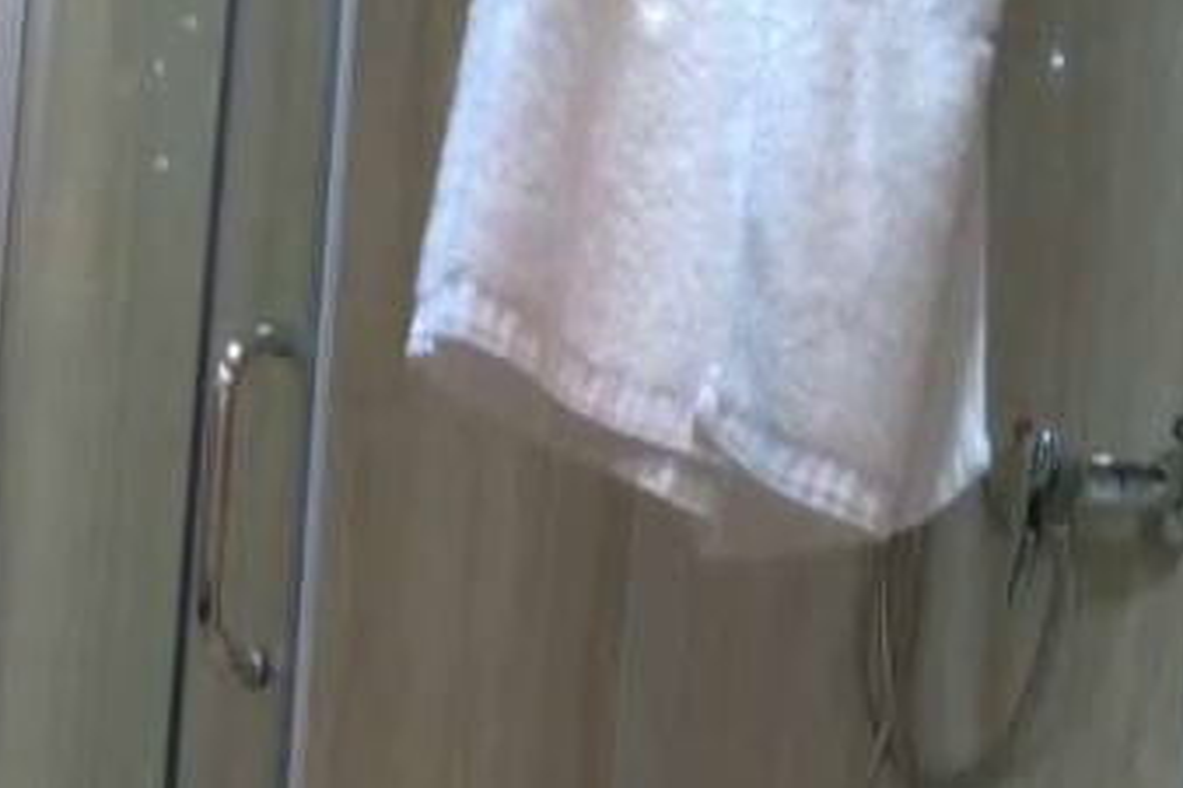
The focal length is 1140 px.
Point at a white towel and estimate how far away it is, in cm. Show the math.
Pixel: (705, 243)
Edge pixels: (460, 82), (980, 127)
Span in the image = sqrt((980 - 460)**2 + (127 - 82)**2) = 522 px
True span ~ 21.0 cm
Distance = focal length * true span / span in the image = 1140 * 21.0 / 522 = 45.9 cm
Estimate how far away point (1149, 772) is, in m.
0.95
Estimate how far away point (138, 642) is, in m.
1.00
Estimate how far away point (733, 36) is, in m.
0.47
